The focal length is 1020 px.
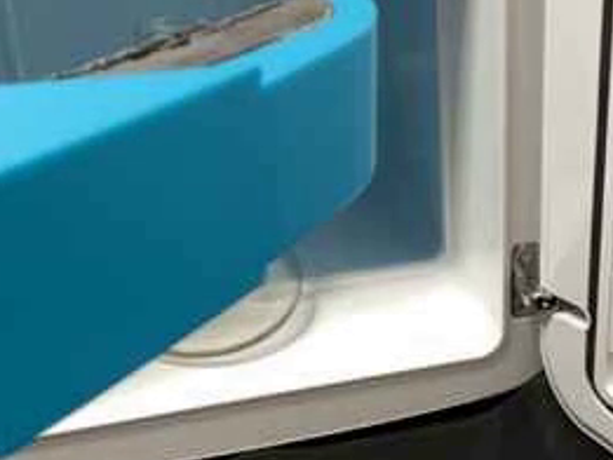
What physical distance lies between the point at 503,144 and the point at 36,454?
0.221 m

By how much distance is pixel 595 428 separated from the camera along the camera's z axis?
408 mm

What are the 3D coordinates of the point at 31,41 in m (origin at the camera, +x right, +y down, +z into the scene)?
(-0.143, -0.100, 0.545)

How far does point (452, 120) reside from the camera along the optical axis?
456 mm

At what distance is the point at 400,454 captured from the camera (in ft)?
1.401

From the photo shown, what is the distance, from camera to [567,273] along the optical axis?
15.49 inches

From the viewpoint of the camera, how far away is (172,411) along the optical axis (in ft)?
1.398

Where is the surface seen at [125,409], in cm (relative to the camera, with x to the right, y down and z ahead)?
(-7.2, 7.2, 43.0)

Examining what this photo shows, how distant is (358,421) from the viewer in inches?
17.39

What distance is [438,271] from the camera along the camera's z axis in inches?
19.48

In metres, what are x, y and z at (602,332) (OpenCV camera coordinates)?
(0.112, 0.039, 0.385)

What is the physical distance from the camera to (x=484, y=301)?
0.448 meters

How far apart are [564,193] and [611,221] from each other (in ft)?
0.081

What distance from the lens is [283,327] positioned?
47.1cm
